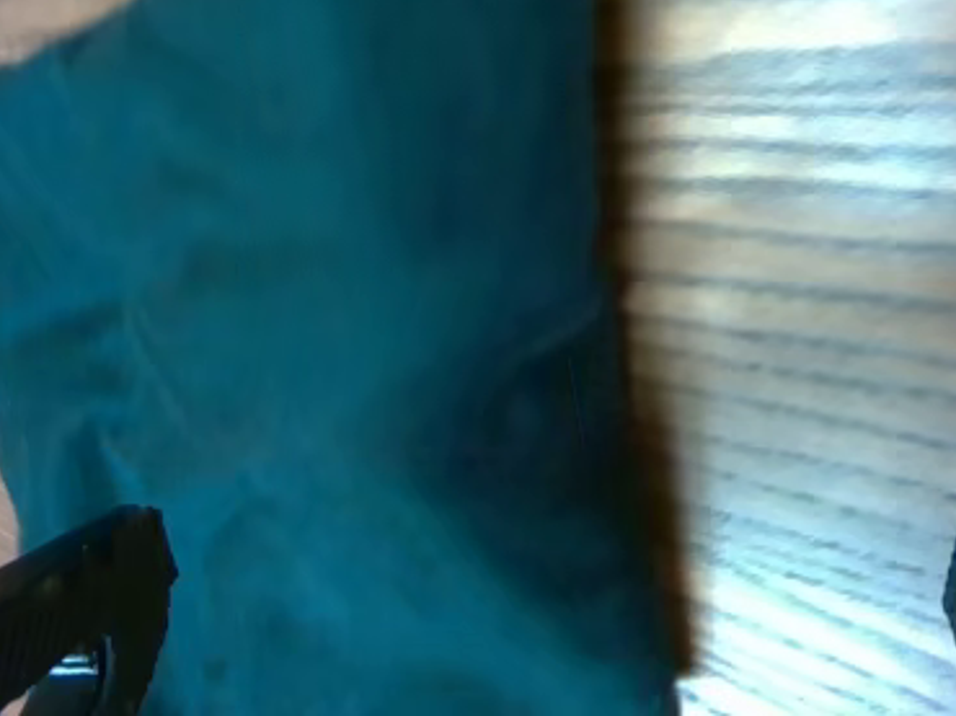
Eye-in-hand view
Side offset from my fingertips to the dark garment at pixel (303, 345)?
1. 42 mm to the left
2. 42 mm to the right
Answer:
1.
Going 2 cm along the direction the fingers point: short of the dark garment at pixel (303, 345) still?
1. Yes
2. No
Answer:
1.
